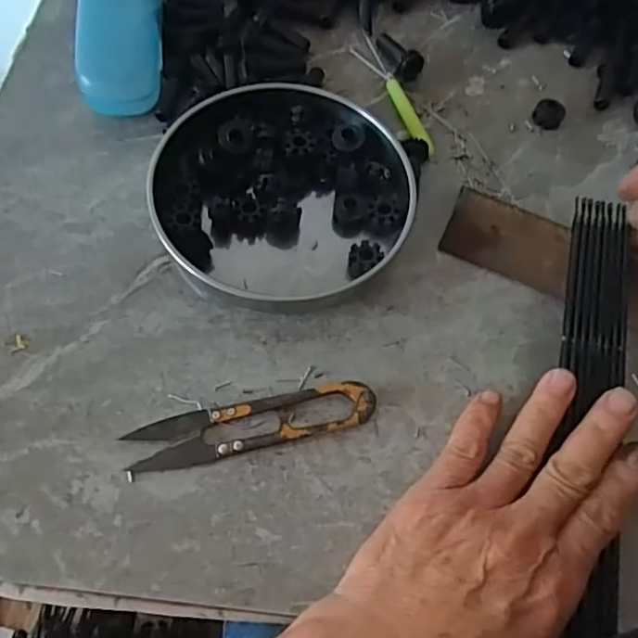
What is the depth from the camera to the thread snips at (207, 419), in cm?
28.6
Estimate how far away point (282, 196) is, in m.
0.321
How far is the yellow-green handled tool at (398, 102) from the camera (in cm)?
38.9
